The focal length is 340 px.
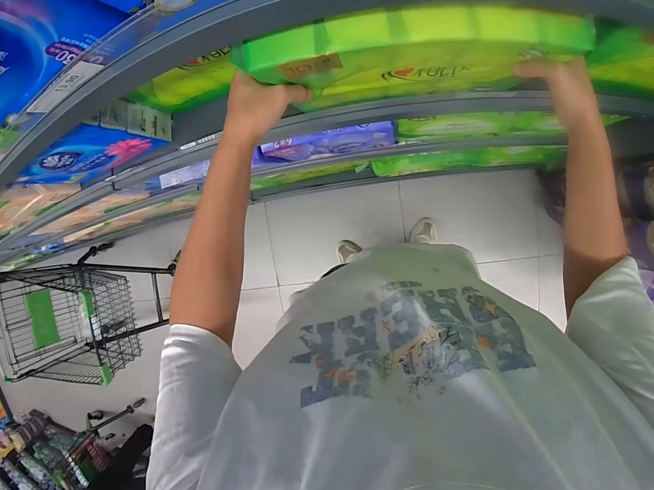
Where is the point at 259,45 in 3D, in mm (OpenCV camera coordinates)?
(-62, -171, 246)

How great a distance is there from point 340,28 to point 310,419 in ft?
0.987

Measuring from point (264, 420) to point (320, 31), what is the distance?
1.006ft

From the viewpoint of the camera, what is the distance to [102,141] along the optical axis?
44.8cm

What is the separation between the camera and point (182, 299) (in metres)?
0.311

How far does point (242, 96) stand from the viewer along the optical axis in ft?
1.017

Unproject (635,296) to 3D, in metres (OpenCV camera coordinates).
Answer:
(0.289, 0.042, 0.213)

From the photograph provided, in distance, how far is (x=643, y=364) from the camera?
149 millimetres

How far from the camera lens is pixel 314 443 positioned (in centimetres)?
18.9

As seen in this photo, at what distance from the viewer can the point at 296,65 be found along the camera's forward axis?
0.854 ft

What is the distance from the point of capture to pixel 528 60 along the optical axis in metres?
0.265

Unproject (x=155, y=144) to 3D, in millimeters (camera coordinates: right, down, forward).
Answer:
(-329, -194, 557)

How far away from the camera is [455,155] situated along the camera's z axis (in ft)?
3.359

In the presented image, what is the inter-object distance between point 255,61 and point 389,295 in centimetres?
25.0

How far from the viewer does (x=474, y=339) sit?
9.29 inches
